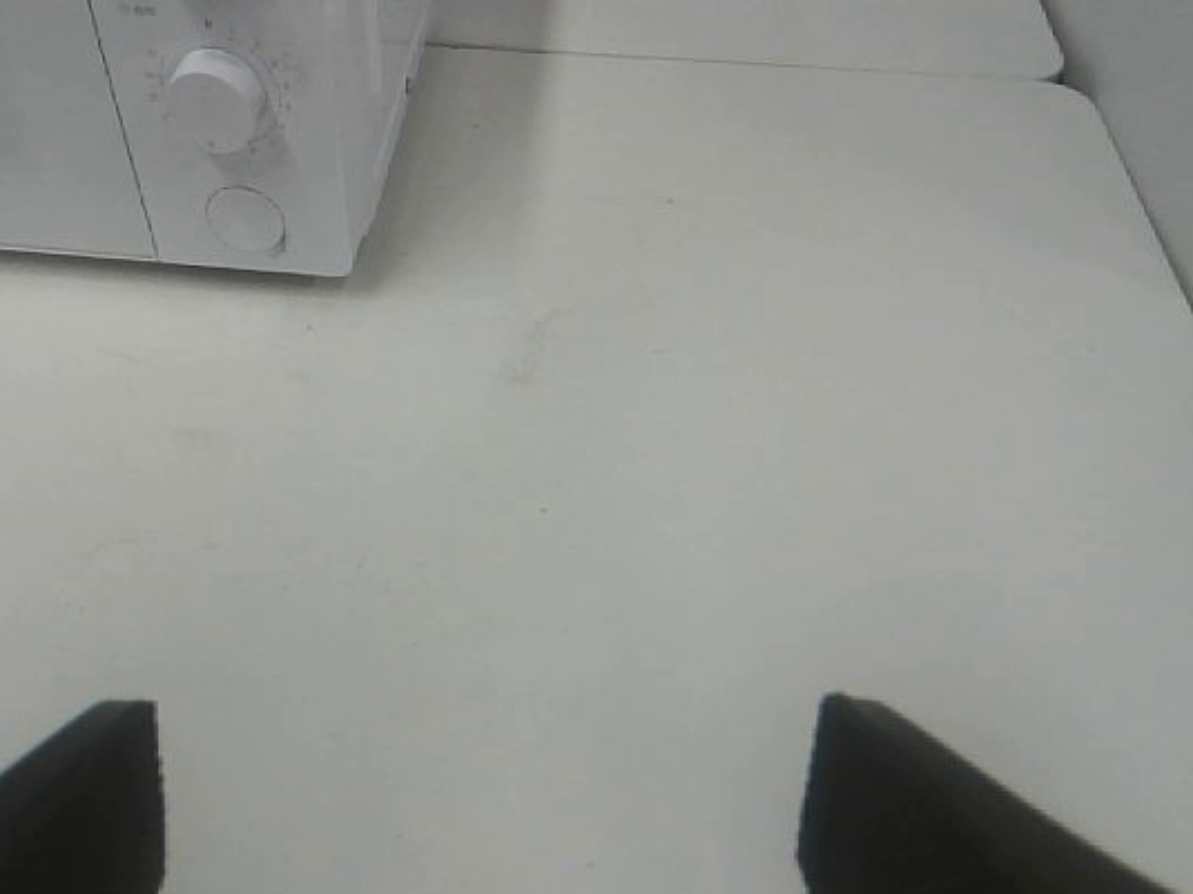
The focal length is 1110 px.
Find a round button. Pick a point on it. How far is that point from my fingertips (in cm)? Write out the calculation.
Where the fingertips would meet: at (481, 783), depth: about 12.0 cm
Round button: at (244, 217), depth: about 50.3 cm
Ahead = object depth - fingertip depth = 50.3 - 12.0 = 38.3 cm
Right of the fingertips: about -10.6 cm
Down from the fingertips: about -15.6 cm
Distance = sqrt(ahead^2 + right^2 + down^2) = sqrt(38.3^2 + (-10.6)^2 + (-15.6)^2) = 42.7 cm
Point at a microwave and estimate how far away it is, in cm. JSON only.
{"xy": [175, 132], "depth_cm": 47.3}
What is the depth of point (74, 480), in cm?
46.3
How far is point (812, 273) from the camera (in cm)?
54.8
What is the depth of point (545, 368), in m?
0.505
